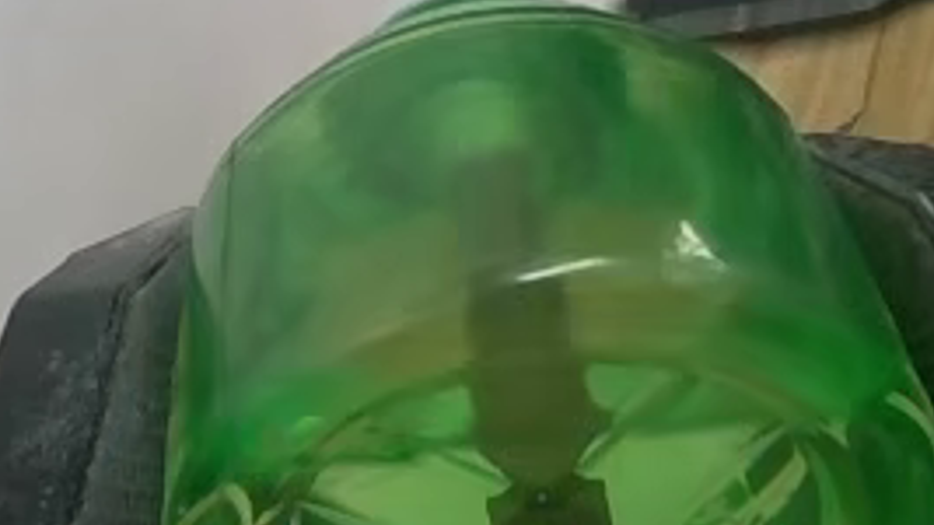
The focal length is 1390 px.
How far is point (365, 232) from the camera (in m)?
0.075
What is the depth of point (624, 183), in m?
0.074
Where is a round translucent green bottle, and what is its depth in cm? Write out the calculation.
Position in the image: (554, 442)
Edges: (183, 342), (928, 410)
Size in pixels = sqrt((928 - 183)**2 + (410 - 342)**2) = 748 px
Real size ~ 4.1 cm
Depth = focal length * real size / size in pixels = 1390 * 4.1 / 748 = 7.6 cm
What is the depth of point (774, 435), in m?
0.074
